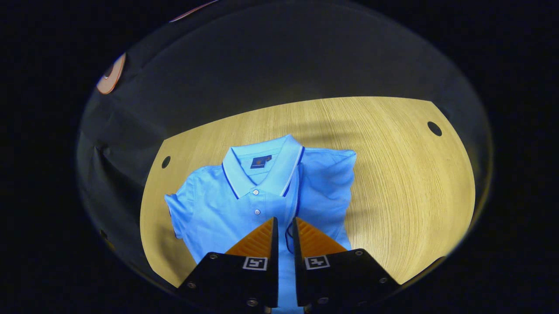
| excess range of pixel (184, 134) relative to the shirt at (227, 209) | 17cm. |
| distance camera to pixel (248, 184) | 24cm. |
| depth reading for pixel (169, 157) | 36cm. |
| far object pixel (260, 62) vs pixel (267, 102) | Pixel (267, 102). |
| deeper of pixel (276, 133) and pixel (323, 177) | Pixel (276, 133). |
